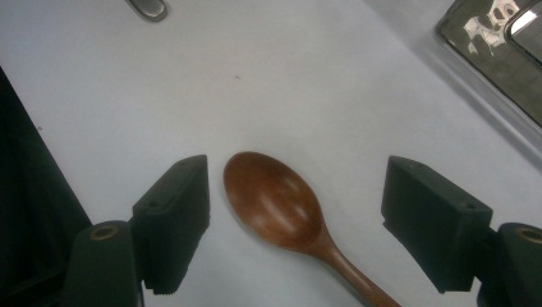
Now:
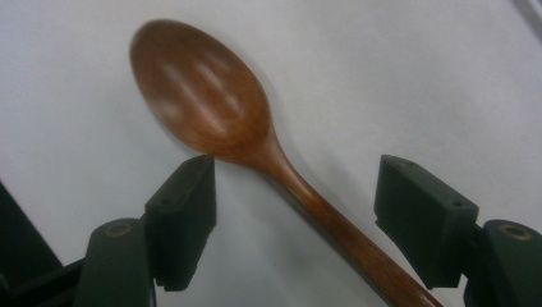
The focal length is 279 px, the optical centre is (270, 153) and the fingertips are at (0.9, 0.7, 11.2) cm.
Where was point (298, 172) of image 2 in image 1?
[345, 256]
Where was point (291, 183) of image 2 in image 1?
[342, 267]
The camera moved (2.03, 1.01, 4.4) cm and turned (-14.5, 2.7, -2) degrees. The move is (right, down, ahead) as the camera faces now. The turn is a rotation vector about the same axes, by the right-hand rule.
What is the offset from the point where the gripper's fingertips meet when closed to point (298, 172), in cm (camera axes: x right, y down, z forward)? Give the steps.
Match in image 1: (345, 256)
Lens distortion: small
Without the rotation = (345, 256) rotated by (14.5, -2.7, 2) degrees = (325, 183)
Parallax in x = 325 − 298 = 27 px
Pixels from centre = 325 − 270 = 55 px
Depth = (focal length × move right − pixels from centre × move ahead) ÷ parallax = (279 × 2.03 − 55 × 4.4) ÷ 27 = (566.37 − 242) ÷ 27 = 324.37 ÷ 27 = 12.0 cm
Right of the camera = (x − centre x) × depth ÷ focal length = (298 − 270) × 12.0 ÷ 279 = 1.2 cm
Down from the camera = (y − centre y) × depth ÷ focal length = (172 − 153) × 12.0 ÷ 279 = 0.8 cm
From the fingertips = (right, down, depth) − fingertips = (1.2, 0.8, 12.0) − (0.9, 0.7, 11.2) = (0.3, 0.1, 0.8) cm
Is that point where the fingertips would close? maybe
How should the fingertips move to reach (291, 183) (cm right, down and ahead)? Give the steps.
Match in image 1: (342, 267)
Lens distortion: small
Without the rotation = (342, 267) rotated by (14.5, -2.7, 2) degrees = (321, 192)
Parallax in x = 321 − 291 = 30 px
Pixels from centre = 321 − 270 = 51 px
Depth = (focal length × move right − pixels from centre × move ahead) ÷ parallax = (279 × 2.03 − 51 × 4.4) ÷ 30 = (566.37 − 224.4) ÷ 30 = 341.97 ÷ 30 = 11.4 cm
Right of the camera = (x − centre x) × depth ÷ focal length = (291 − 270) × 11.4 ÷ 279 = 0.9 cm
Down from the camera = (y − centre y) × depth ÷ focal length = (183 − 153) × 11.4 ÷ 279 = 1.2 cm
From the fingertips = (right, down, depth) − fingertips = (0.9, 1.2, 11.4) − (0.9, 0.7, 11.2) = (0.0, 0.5, 0.2) cm
Is that point where the fingertips would close? yes
